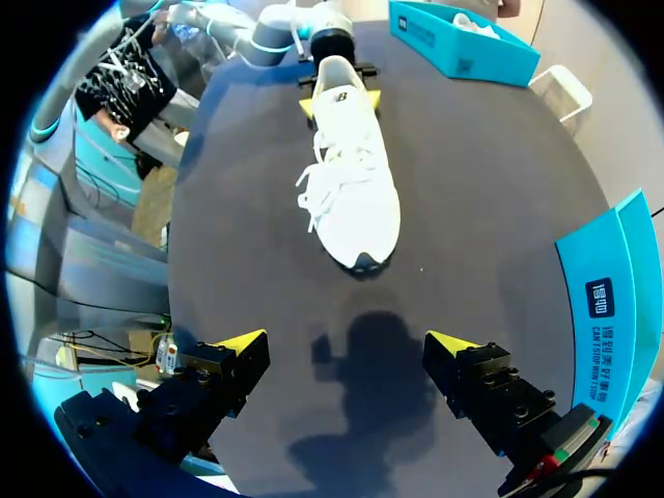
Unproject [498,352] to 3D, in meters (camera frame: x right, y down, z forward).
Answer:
(0.069, 0.044, 0.074)

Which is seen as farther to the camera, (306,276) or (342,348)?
(306,276)

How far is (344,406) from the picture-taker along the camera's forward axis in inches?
8.71

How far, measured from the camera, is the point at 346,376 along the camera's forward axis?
0.757 ft

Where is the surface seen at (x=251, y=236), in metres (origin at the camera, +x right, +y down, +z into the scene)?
(-0.135, -0.027, 0.288)

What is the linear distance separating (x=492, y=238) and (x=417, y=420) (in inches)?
10.11

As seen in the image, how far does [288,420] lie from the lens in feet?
0.728

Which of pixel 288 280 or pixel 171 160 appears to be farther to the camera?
pixel 171 160

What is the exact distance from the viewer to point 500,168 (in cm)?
26.8

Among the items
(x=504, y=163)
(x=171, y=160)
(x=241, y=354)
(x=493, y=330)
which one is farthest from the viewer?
(x=171, y=160)

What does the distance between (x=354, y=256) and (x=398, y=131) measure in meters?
0.230

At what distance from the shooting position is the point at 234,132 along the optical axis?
35.3cm

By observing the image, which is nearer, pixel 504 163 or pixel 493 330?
pixel 493 330

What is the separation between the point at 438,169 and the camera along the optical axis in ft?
0.914

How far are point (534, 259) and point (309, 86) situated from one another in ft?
1.447

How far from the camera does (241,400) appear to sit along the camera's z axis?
70mm

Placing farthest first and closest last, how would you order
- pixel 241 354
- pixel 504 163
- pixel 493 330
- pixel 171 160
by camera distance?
pixel 171 160 → pixel 504 163 → pixel 493 330 → pixel 241 354

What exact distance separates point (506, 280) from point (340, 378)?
245 millimetres

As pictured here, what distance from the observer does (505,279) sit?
0.759ft

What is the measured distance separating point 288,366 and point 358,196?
217 mm

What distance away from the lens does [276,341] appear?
25.0cm

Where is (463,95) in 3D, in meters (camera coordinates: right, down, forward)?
(0.241, -0.330, 0.314)

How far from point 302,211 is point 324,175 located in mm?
80
